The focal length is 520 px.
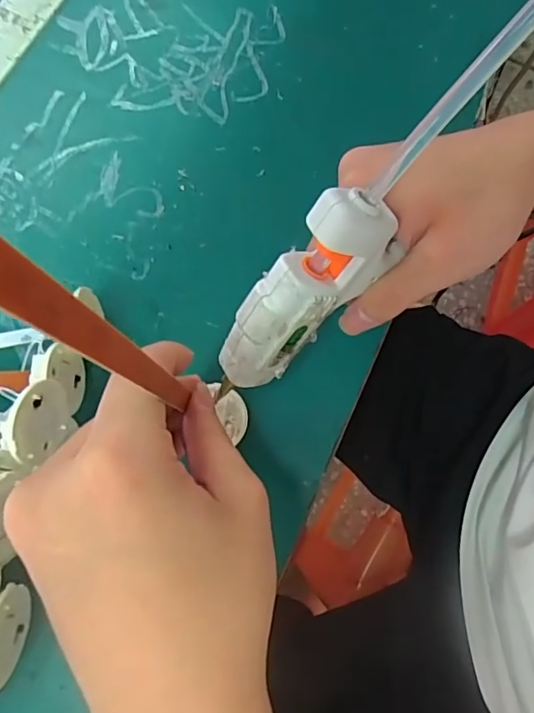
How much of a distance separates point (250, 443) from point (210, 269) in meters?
0.110

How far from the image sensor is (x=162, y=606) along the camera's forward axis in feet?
0.514

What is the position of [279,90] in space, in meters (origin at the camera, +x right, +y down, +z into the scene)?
(0.011, -0.183, 0.354)

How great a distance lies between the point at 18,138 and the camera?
0.360 meters

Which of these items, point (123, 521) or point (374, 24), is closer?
point (123, 521)

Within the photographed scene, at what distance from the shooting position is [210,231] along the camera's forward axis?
33.4 cm

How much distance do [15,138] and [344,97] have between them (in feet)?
0.720

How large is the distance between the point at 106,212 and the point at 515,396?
0.351 metres

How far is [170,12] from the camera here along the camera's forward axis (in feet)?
1.223

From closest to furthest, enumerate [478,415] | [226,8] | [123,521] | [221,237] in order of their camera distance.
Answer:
[123,521] < [221,237] < [226,8] < [478,415]

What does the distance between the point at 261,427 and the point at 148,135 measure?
20.6cm

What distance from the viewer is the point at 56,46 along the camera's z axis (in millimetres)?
375

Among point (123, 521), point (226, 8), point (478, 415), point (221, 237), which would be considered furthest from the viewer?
point (478, 415)

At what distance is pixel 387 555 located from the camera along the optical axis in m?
0.532

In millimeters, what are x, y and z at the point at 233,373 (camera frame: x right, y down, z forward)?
(-14, 7, 258)

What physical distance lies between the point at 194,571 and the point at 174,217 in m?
0.235

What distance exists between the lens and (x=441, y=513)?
464 millimetres

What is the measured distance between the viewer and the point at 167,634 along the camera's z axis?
157 mm

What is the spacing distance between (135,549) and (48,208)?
259 mm

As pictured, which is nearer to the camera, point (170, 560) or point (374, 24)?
point (170, 560)

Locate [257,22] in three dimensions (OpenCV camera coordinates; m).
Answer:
(-0.004, -0.238, 0.366)

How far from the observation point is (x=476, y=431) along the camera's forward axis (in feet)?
1.455

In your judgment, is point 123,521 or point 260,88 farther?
point 260,88
